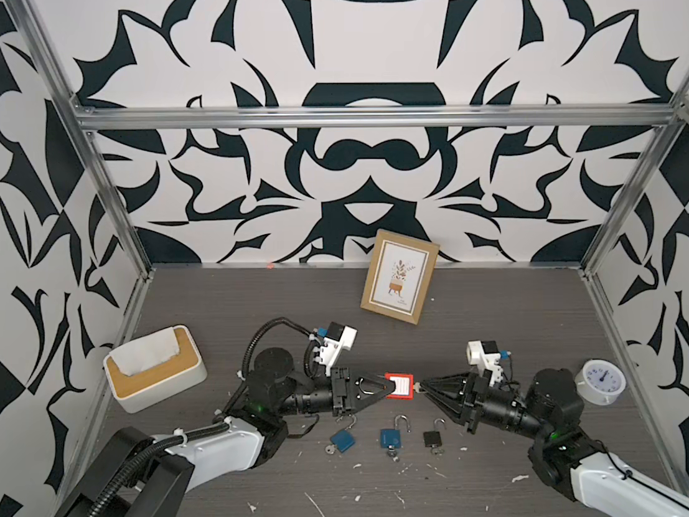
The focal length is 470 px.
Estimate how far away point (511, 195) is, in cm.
113.8
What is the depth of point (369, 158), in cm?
106.8
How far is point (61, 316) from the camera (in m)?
0.947
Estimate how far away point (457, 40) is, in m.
0.859
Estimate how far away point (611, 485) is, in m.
0.564
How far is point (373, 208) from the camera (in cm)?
115.0
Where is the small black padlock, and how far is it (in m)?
(432, 438), 0.937 m
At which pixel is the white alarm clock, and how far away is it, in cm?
(599, 380), 100.0 cm
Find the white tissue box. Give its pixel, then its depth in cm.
(150, 370), 97.5 cm
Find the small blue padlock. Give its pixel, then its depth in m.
(390, 438), 0.932 m
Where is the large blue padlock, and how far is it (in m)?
(344, 439), 0.938 m
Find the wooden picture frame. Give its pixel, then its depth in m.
(400, 271), 1.090 m
